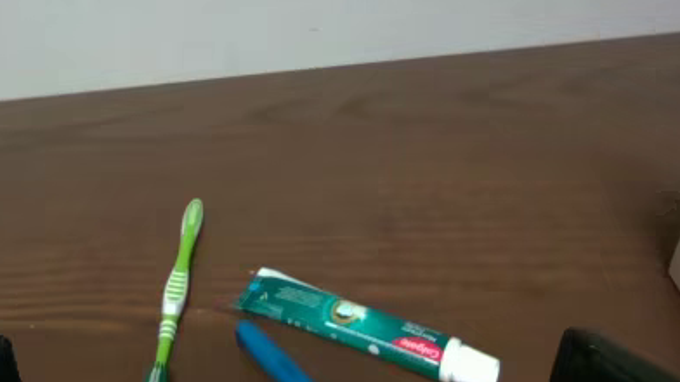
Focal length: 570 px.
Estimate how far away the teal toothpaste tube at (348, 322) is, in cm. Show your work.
Real size: about 13.9 cm
Edges: (249, 286), (497, 377)
Size in pixels = sqrt((497 - 249)^2 + (377 - 286)^2) = 264 px
Depth = focal length * real size / size in pixels = 570 * 13.9 / 264 = 30.0 cm
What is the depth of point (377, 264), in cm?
34.7
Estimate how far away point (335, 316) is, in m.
0.29
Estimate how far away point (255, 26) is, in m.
0.58
